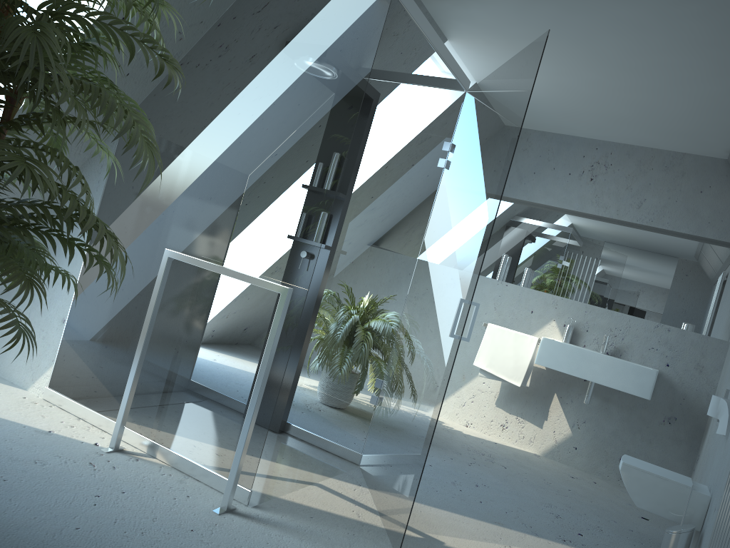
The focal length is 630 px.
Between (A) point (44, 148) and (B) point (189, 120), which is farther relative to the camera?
(B) point (189, 120)

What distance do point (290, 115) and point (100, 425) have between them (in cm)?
159

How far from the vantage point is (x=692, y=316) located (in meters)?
4.67

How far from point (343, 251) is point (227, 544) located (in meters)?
1.79

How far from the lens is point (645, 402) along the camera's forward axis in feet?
15.2

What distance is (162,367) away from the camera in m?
2.70

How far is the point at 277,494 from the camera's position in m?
2.64

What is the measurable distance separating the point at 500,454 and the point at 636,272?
5.76 feet

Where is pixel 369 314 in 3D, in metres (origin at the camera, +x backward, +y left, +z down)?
(-3.42, -0.03, 0.22)

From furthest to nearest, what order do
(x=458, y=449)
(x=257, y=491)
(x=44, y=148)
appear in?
(x=458, y=449), (x=257, y=491), (x=44, y=148)

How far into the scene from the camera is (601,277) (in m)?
4.97

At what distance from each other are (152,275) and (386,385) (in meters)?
1.28

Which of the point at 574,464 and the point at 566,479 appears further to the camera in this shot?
the point at 574,464

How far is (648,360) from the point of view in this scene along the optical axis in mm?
4655

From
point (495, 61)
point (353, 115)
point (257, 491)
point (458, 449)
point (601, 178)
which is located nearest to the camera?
point (353, 115)

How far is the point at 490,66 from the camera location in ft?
13.5

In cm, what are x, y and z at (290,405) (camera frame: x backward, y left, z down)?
(-355, 42, 74)

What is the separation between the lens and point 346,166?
352cm

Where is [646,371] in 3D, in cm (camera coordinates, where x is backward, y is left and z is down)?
(-429, -191, 66)

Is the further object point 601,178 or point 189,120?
point 601,178

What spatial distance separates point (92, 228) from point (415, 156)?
7.14ft

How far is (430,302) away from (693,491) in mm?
1718

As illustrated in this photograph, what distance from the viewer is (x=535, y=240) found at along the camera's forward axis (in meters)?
5.23
